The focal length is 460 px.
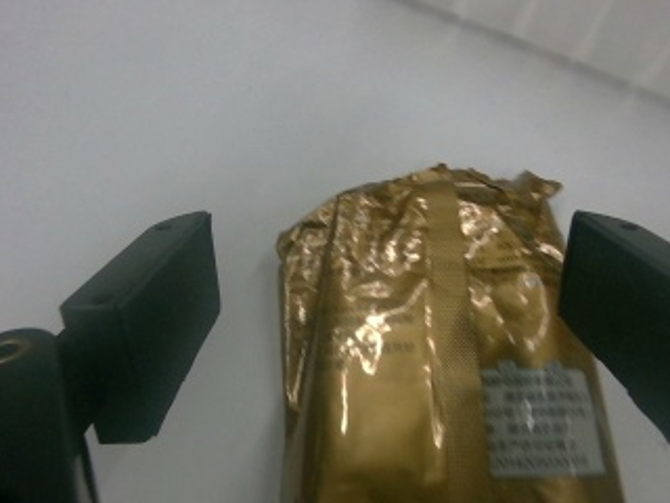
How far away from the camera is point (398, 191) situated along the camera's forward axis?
129mm

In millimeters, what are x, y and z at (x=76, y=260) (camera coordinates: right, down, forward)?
(-85, 3, 153)

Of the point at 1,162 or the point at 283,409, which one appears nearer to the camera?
the point at 283,409

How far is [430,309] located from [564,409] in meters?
0.038

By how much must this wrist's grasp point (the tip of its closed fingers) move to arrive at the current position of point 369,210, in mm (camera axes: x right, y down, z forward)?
(-1, -7, 18)

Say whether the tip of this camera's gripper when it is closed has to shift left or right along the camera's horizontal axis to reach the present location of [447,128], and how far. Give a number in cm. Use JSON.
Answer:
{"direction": "right", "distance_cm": 3.3}

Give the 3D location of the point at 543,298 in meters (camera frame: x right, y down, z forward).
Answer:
(0.053, 0.012, 0.112)

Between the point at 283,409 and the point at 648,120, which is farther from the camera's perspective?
the point at 648,120

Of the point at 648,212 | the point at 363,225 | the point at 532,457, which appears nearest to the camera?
the point at 532,457

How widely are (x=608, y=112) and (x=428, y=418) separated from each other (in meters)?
0.150

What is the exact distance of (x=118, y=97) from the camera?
0.181 metres

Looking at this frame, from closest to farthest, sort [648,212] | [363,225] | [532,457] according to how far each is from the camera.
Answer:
[532,457] → [363,225] → [648,212]

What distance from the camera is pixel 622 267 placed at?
0.080 metres

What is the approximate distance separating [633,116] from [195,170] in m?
0.172

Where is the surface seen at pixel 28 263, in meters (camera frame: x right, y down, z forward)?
(-0.100, 0.004, 0.153)

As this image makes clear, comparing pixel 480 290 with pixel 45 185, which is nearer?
pixel 480 290

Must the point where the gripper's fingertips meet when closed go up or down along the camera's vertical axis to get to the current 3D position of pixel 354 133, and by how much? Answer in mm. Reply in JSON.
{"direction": "up", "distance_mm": 41}

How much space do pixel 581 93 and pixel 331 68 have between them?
0.103 metres

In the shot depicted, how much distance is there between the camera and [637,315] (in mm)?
77

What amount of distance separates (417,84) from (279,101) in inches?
2.21

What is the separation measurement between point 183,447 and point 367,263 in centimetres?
7.4

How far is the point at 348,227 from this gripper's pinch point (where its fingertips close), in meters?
0.017

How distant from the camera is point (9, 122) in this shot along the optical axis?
0.578 feet

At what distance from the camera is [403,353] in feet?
0.351

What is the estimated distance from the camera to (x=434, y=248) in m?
0.118

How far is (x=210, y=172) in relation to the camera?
166 millimetres

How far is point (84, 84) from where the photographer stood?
0.602ft
